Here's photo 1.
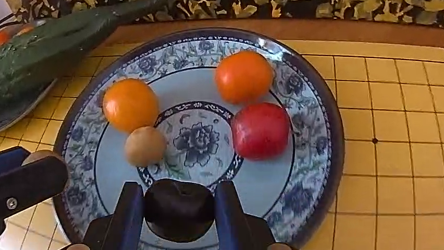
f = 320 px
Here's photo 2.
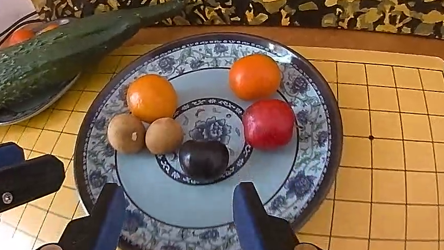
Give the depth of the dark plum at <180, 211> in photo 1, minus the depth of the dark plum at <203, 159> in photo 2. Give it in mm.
-65
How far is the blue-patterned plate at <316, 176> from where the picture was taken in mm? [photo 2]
168
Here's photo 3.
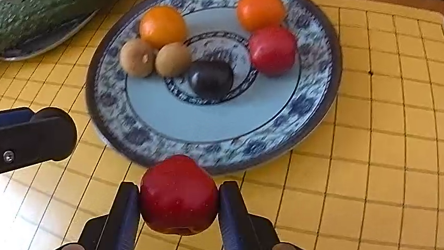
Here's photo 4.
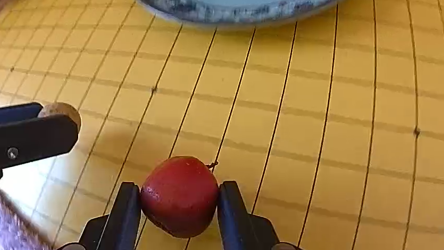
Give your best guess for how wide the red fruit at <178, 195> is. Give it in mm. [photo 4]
28
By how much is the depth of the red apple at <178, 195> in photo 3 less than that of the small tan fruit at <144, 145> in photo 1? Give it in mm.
70
